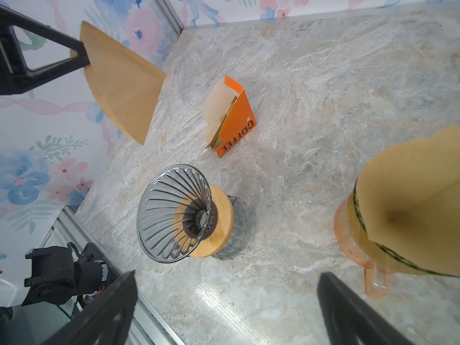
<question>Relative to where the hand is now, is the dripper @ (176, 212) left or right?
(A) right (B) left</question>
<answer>(B)</answer>
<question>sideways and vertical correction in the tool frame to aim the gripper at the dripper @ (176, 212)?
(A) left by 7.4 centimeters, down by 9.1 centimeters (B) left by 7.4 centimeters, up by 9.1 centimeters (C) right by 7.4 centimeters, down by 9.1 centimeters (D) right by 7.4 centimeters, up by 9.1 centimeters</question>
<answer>(A)</answer>
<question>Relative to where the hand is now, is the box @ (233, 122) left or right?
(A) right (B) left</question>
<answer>(A)</answer>
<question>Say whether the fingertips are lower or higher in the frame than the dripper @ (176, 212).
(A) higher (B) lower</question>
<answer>(B)</answer>
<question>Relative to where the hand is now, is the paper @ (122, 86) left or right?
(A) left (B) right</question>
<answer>(A)</answer>
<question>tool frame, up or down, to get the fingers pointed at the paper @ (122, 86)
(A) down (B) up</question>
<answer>(B)</answer>
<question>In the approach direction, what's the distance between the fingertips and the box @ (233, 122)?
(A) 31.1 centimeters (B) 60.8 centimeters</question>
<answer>(A)</answer>
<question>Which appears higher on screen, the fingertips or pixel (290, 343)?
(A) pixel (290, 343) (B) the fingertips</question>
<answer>(B)</answer>
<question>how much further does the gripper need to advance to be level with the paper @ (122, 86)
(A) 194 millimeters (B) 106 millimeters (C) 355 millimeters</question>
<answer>(A)</answer>
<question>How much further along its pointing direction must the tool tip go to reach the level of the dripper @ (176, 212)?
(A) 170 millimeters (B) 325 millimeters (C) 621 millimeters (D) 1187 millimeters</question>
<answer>(A)</answer>
